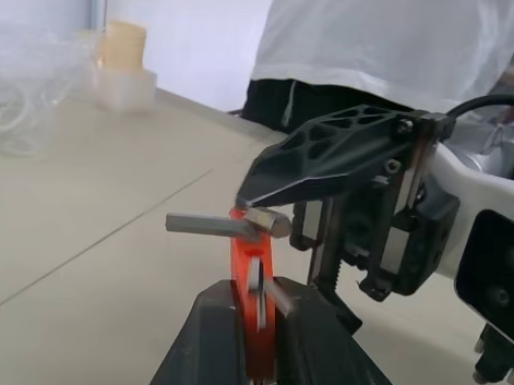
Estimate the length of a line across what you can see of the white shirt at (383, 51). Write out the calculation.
Actual size ~ 40.1 cm
Edge pixels: (258, 51), (513, 51)
Size in pixels = 513 - 258 = 255 px
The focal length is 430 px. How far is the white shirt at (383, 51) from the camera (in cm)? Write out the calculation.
Distance from the camera = focal length * actual size / size in pixels = 430 * 40.1 / 255 = 67.6 cm
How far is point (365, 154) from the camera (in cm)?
15.0
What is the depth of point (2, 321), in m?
0.275
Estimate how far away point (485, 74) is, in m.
0.659
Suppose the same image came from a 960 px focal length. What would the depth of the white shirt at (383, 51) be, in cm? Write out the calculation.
Distance from the camera = focal length * actual size / size in pixels = 960 * 40.1 / 255 = 151.0 cm
